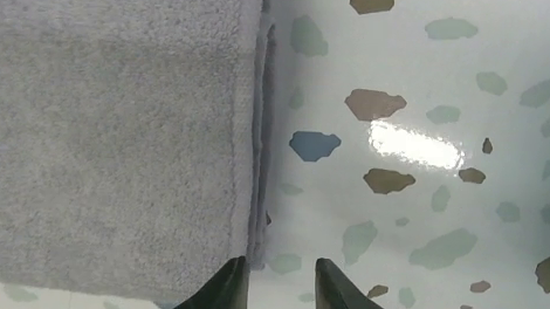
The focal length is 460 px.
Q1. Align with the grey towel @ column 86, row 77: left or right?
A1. left

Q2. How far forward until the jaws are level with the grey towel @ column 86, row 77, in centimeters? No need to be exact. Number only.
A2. 5

